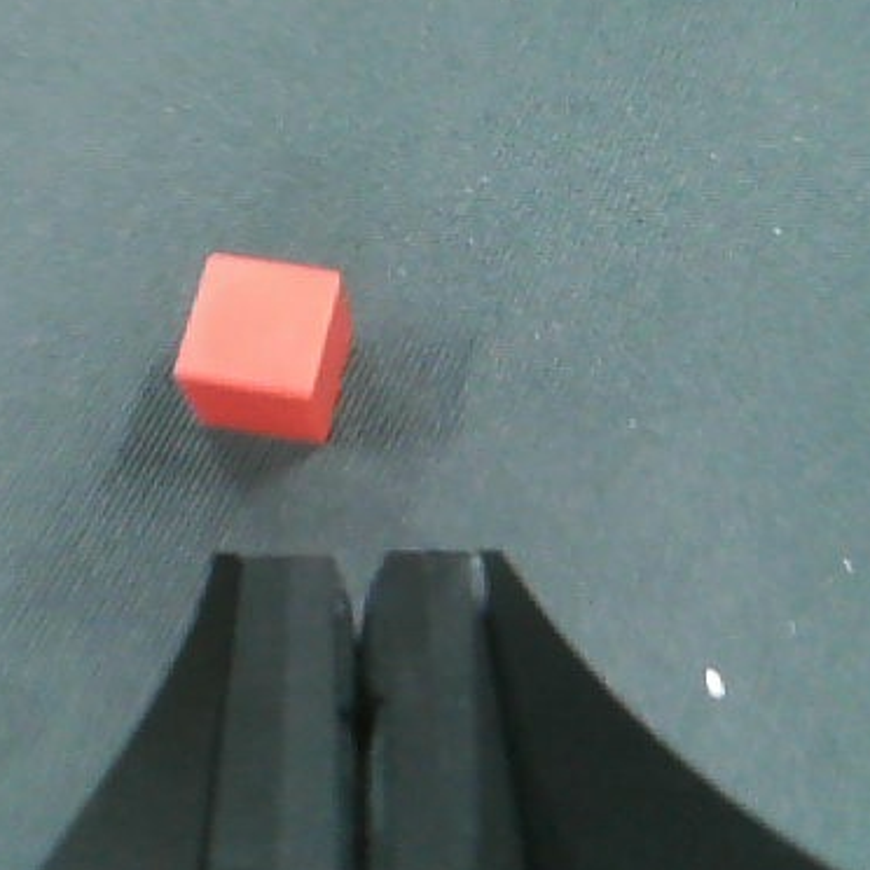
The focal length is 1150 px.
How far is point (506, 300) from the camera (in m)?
0.325
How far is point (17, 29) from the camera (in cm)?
38.7
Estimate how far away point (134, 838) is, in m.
0.075
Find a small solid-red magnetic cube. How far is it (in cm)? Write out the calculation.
Location: (265, 347)
Edge pixels: (248, 430), (280, 262)
Size in pixels = √((280 - 248)² + (430 - 262)²) = 171 px
Actual size ≈ 4.5 cm
Depth = focal length · actual size / size in pixels = 1150 · 4.5 / 171 = 30.3 cm
